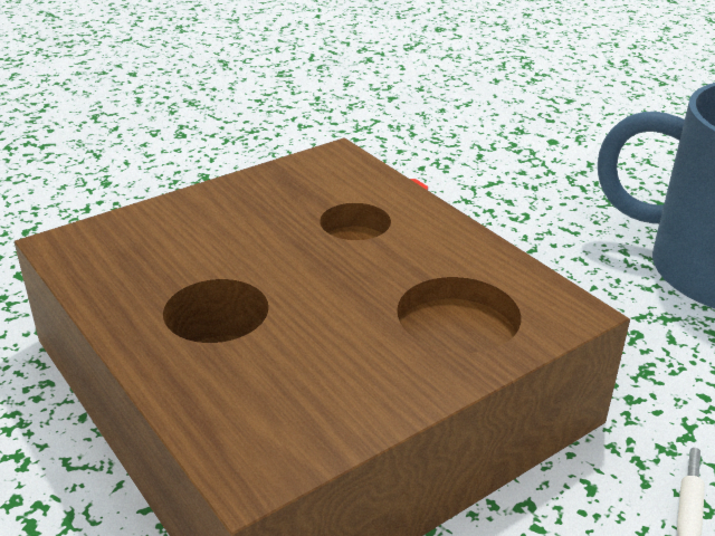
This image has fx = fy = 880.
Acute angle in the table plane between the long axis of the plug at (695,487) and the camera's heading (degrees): 20
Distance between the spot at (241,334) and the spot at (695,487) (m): 0.18
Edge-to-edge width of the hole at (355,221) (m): 0.03
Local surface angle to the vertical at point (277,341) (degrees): 90
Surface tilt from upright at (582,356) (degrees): 0
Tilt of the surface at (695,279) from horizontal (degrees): 90
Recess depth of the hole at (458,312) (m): 0.01
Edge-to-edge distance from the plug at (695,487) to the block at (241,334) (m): 0.03
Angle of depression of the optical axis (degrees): 35
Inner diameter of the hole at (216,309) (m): 0.04
